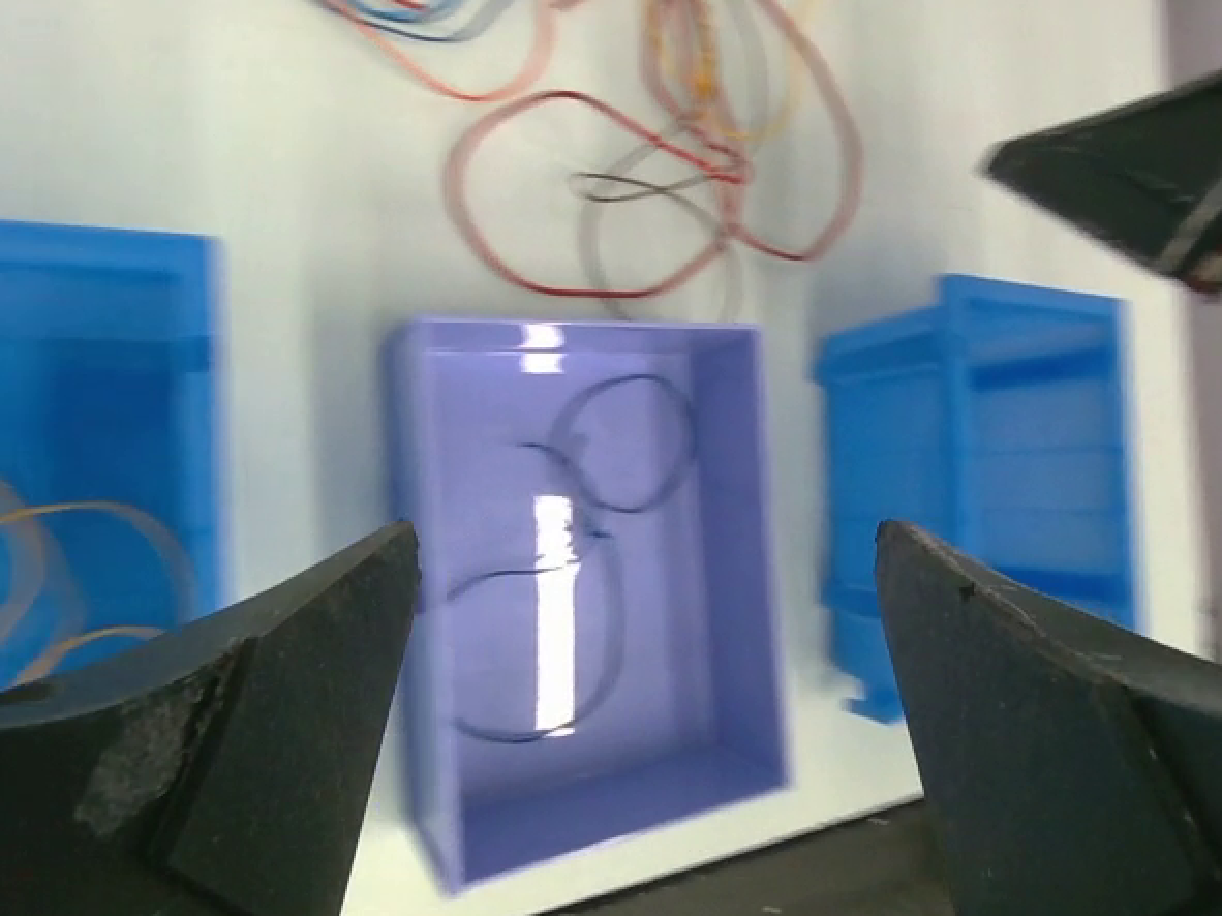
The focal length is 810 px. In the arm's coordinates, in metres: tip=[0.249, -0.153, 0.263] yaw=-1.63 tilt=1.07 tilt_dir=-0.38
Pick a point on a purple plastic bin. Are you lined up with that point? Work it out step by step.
Purple plastic bin: at (509, 654)
Spot straight below the gripper: (370, 532)
Offset right in the picture ≈ 0.067 m
Offset up in the picture ≈ -0.059 m
Picture right, in the arm's axes = (cos(yaw), sin(yaw)) = (cos(-1.63), sin(-1.63)) = (-0.059, -0.998)
Picture up, in the arm's axes = (-sin(yaw), cos(yaw)) = (0.998, -0.059)
Move = offset right · picture right + offset up · picture up = 0.067 · (-0.059, -0.998) + (-0.059) · (0.998, -0.059) = (-0.063, -0.063) m
Target = tip + move = (0.249, -0.153) + (-0.063, -0.063) = (0.186, -0.216) m
Distance to move = √((-0.063)² + (-0.063)²) = 0.089 m
Lined up (within 0.02 m)? 0.089 ≥ 0.02, so no
